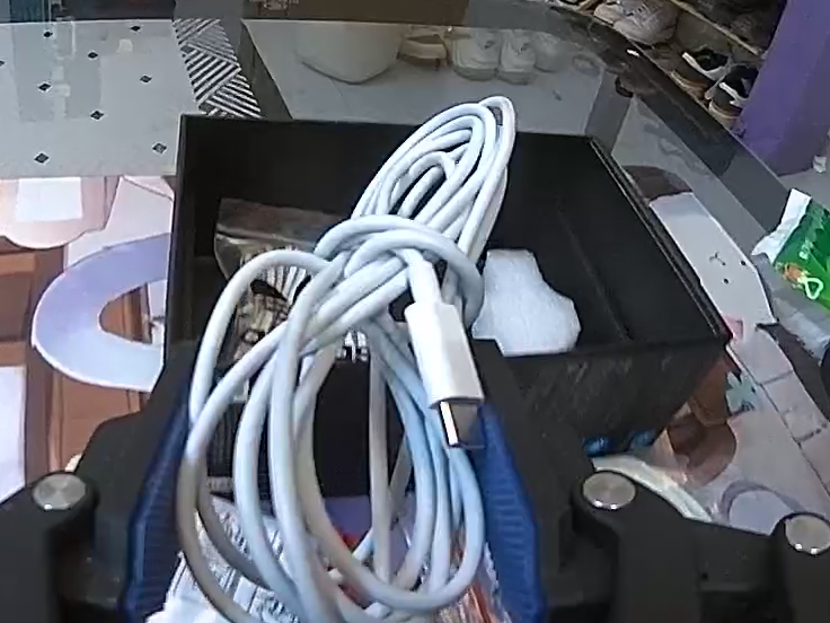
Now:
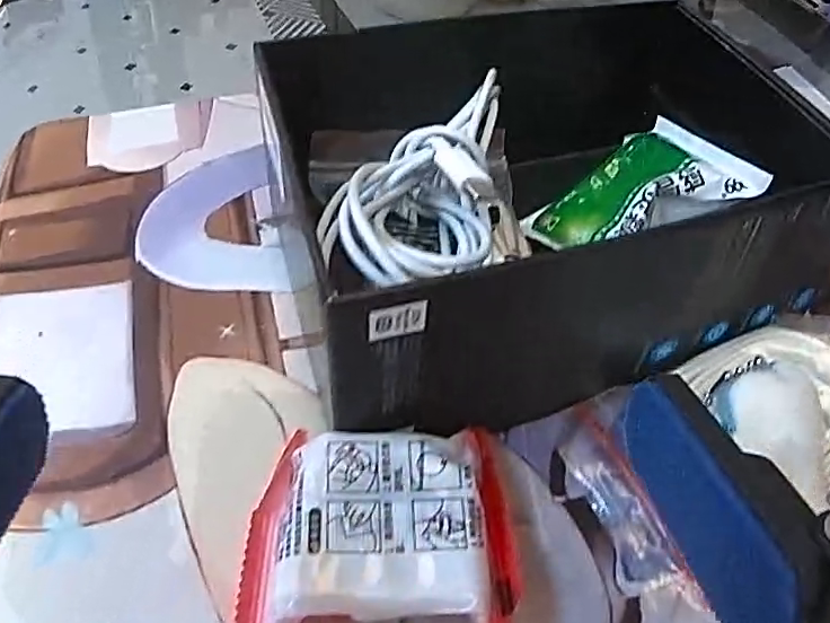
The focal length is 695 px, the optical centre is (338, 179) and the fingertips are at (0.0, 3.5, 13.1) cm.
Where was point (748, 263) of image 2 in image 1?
[610, 401]
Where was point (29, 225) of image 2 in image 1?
out of view
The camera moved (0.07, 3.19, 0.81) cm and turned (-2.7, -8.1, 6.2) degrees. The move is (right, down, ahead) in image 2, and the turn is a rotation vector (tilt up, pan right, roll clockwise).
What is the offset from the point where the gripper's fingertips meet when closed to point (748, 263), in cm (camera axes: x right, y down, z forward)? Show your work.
Same point in image 1: (610, 401)
Lens distortion: too large to triangulate
Depth by eye ~ 17.3 cm
Right of the camera ~ 11.7 cm
Down from the camera ~ 2.4 cm
From the fingertips = (right, down, depth) - fingertips = (11.7, 2.4, 17.3) - (0.0, 3.5, 13.1) = (11.7, -1.1, 4.2) cm
Between the fingers? no
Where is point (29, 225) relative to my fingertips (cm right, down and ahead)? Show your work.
Same point in image 1: out of view, so can't triangulate
Depth by eye ~ 27.1 cm
Right of the camera ~ -13.0 cm
Down from the camera ~ 1.9 cm
From the fingertips = (right, down, depth) - fingertips = (-13.0, 1.9, 27.1) - (0.0, 3.5, 13.1) = (-13.0, -1.6, 14.0) cm
Between the fingers? no
